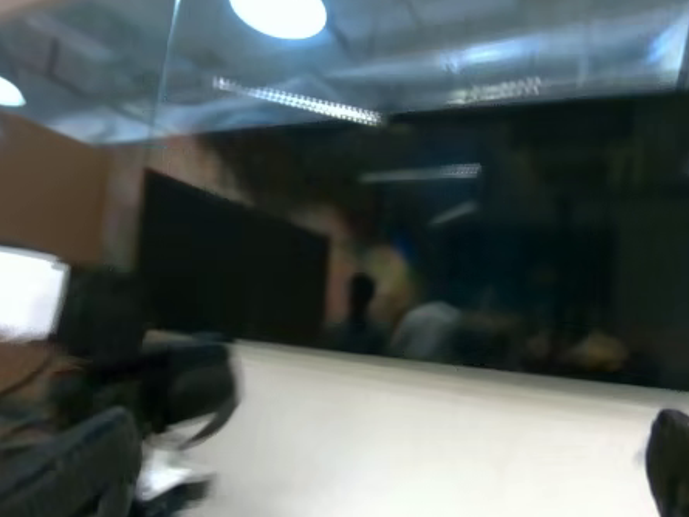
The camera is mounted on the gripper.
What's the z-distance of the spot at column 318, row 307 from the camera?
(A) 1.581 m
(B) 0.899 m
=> B
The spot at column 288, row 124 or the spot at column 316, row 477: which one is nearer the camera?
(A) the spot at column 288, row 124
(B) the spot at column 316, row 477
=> B
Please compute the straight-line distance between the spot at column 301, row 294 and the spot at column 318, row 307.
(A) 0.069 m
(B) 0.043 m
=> B
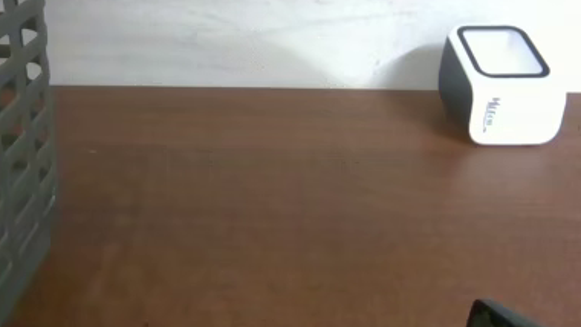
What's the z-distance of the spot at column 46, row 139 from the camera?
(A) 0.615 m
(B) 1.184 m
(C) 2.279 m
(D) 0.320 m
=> D
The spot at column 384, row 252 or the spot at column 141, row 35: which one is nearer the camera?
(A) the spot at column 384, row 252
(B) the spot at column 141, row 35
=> A
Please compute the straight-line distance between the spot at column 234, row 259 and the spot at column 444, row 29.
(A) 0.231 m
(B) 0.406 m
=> B
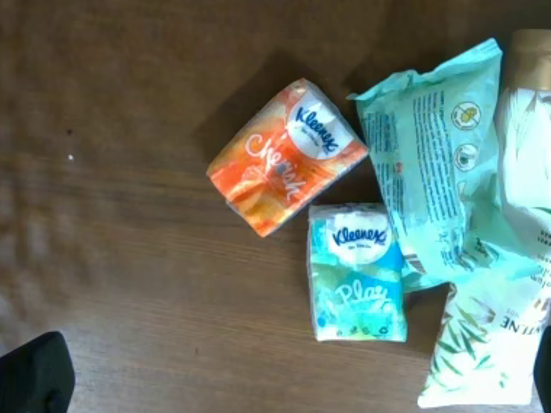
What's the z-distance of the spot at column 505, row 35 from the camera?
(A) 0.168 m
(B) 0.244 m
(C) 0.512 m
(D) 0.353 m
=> B
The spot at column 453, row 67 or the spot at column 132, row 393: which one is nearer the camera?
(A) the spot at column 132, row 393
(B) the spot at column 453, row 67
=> B
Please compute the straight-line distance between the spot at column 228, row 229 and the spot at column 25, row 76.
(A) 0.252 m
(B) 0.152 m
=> B
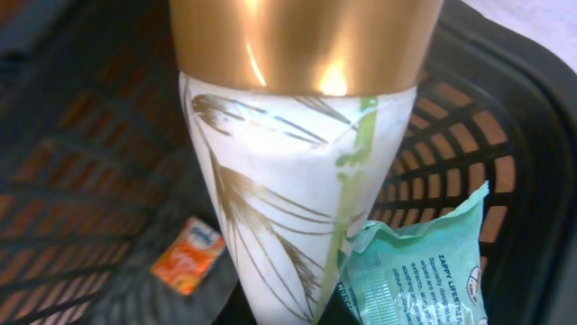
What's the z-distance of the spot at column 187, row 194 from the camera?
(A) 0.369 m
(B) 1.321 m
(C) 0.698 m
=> A
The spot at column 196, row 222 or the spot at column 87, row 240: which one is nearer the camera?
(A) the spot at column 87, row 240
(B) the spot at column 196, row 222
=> A
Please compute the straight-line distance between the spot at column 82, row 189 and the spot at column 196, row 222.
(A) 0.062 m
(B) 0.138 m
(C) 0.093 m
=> B
